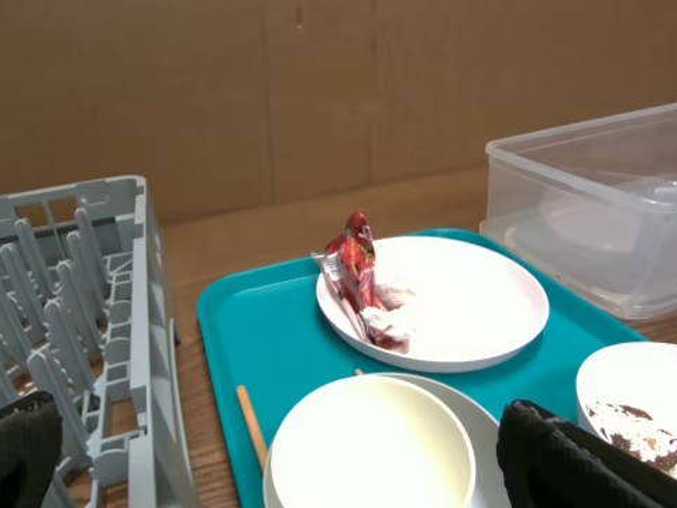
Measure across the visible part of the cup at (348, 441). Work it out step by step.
Physical size ≈ 7.7 cm
Edge pixels: (274, 441), (470, 441)
Size in the image = 470 − 274 = 196 px
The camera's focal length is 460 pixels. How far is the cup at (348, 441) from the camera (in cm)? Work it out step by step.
Depth = focal length × physical size / size in the image = 460 × 7.7 / 196 = 18.1 cm
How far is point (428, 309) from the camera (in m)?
0.391
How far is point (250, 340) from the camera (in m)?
0.382
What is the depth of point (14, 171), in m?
0.528
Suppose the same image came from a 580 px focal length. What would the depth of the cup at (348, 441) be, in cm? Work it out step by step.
Depth = focal length × physical size / size in the image = 580 × 7.7 / 196 = 22.8 cm
